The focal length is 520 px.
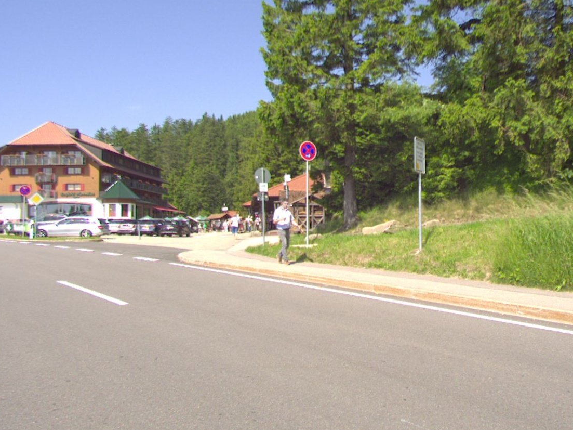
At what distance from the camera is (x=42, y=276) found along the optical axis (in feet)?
45.1

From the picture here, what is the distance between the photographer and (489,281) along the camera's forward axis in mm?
10007

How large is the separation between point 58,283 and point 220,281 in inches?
135

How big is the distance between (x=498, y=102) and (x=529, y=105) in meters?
0.99

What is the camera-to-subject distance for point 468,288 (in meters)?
9.36

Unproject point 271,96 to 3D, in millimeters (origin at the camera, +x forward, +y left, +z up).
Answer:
(23338, 580, 5158)

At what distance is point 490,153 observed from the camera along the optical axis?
753 inches

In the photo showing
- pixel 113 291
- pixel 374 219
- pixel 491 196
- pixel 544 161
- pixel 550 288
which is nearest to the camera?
pixel 550 288

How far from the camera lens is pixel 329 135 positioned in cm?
2081

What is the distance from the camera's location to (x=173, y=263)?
54.0 ft

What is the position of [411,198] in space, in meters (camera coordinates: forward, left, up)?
(21.21, -5.26, 0.65)

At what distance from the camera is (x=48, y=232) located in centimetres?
3623

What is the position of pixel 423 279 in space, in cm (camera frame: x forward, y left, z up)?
(1068, -289, -134)

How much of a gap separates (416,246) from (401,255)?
570mm

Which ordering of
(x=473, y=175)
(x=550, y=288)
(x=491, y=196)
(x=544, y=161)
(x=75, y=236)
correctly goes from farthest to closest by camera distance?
(x=75, y=236) > (x=473, y=175) > (x=491, y=196) > (x=544, y=161) > (x=550, y=288)

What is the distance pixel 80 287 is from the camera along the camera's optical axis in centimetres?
1145

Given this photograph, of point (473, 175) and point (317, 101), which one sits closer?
point (473, 175)

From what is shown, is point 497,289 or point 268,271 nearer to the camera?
point 497,289

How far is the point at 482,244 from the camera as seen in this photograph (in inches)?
471

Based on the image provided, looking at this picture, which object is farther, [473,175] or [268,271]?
[473,175]

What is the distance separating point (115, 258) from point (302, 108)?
834 centimetres

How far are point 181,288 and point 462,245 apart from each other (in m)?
6.49

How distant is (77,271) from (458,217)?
483 inches
